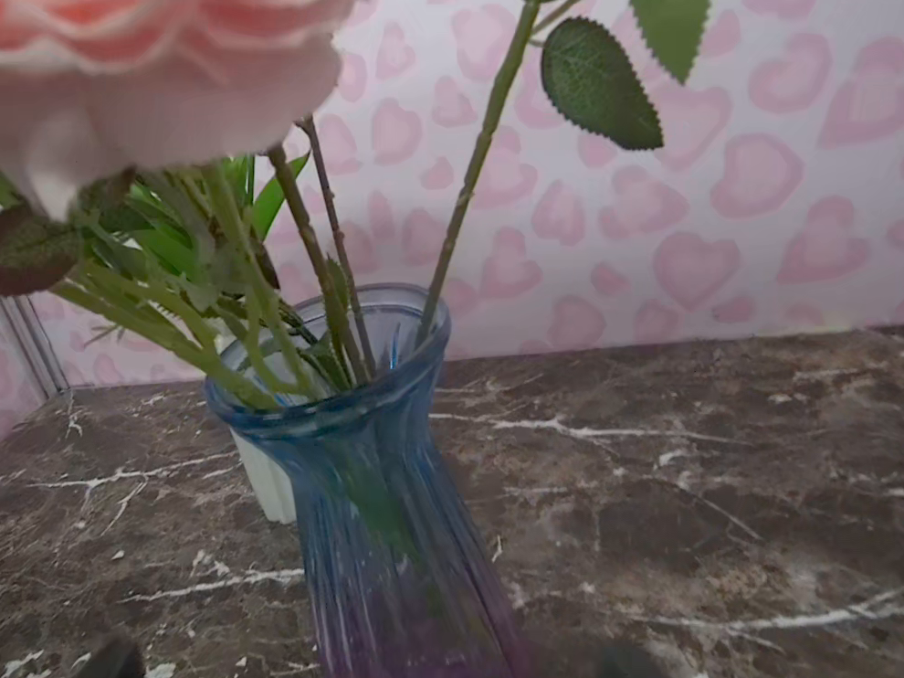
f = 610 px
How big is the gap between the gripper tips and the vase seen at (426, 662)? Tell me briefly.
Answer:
Straight-line range from the fingertips to the vase seen at (426, 662): 17.5cm.
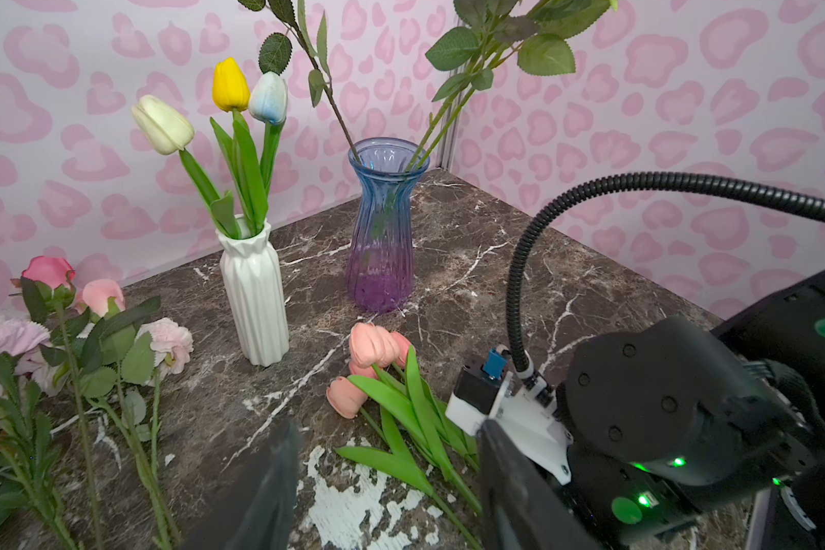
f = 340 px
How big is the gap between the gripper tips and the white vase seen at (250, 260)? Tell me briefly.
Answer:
Straight-line range from the fingertips to the white vase seen at (250, 260): 29.6cm.
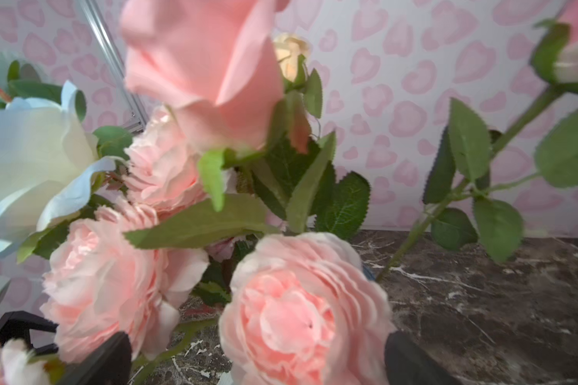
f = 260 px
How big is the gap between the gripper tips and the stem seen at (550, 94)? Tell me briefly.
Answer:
Straight-line range from the fingertips to the stem seen at (550, 94): 17.0cm.
